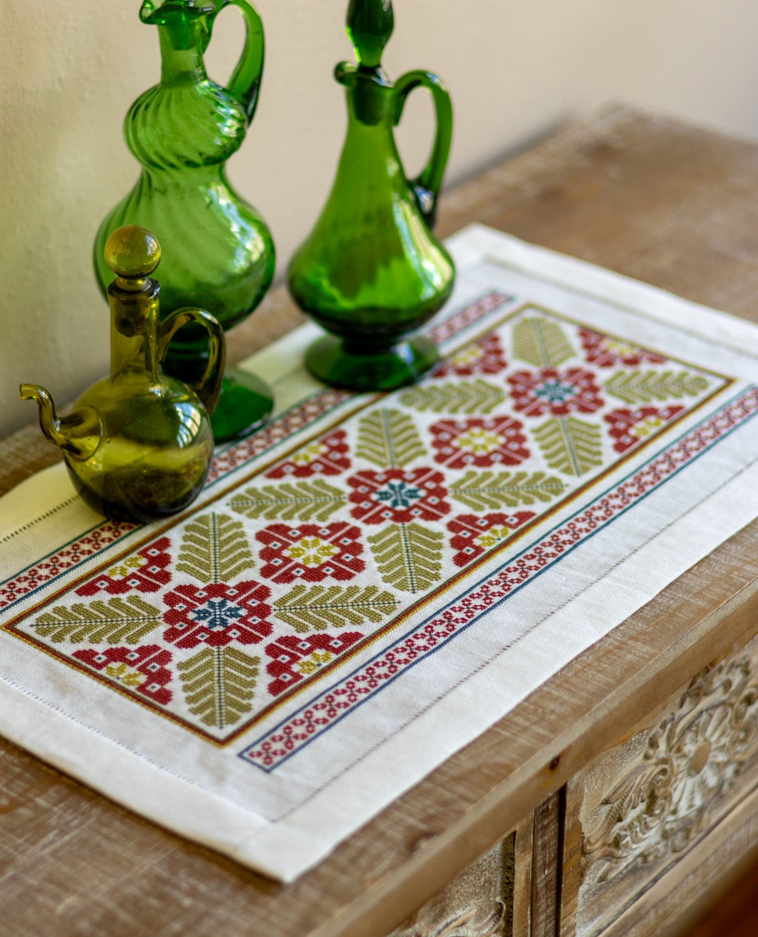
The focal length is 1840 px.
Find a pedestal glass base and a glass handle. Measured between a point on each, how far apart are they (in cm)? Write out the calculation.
Pedestal glass base: pixel (371, 364), depth ≈ 118.0 cm
Glass handle: pixel (441, 137), depth ≈ 112.4 cm
Offset in the image plane ≈ 14.2 cm
Depth offset = 118.0 − 112.4 = 5.6 cm
Distance = √(offset in the image plane² + depth offset²) = √(14.2² + 5.6²) = 15.3 cm
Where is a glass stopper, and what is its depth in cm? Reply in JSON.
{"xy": [132, 252], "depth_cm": 97.5}
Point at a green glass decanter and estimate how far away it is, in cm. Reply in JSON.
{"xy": [139, 403], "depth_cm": 100.9}
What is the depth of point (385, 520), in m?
1.061
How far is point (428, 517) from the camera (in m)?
1.063
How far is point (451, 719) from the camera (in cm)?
93.0
